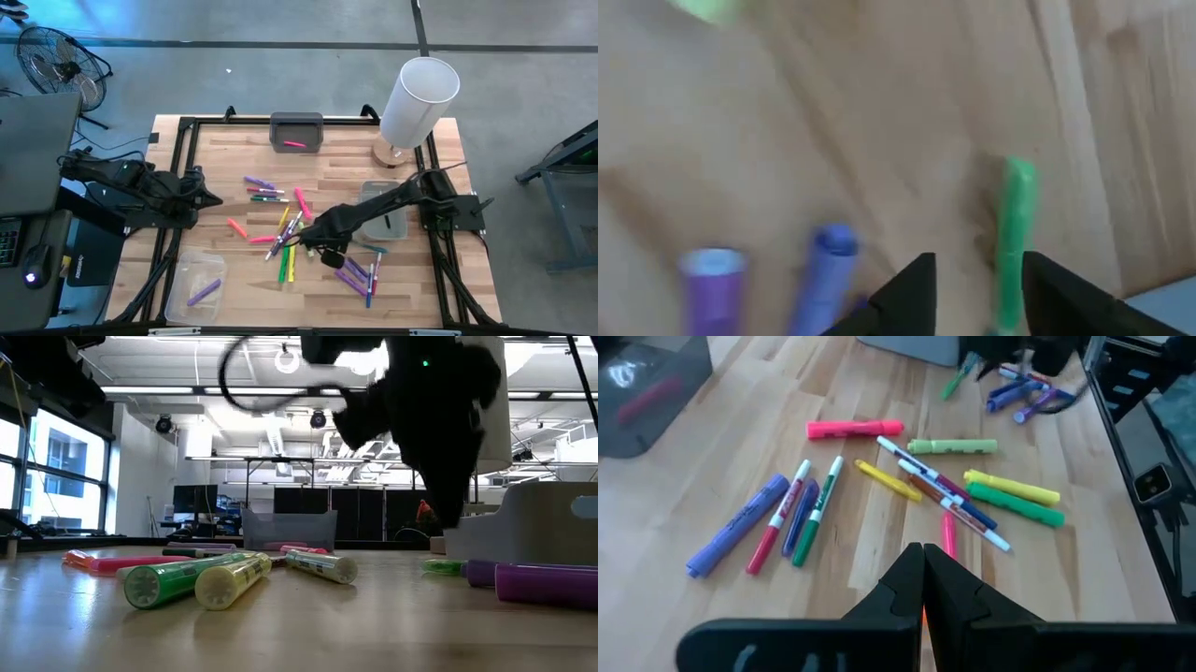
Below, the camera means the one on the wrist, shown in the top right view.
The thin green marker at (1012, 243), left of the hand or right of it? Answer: Right
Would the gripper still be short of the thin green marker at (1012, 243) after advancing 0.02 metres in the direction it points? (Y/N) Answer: Y
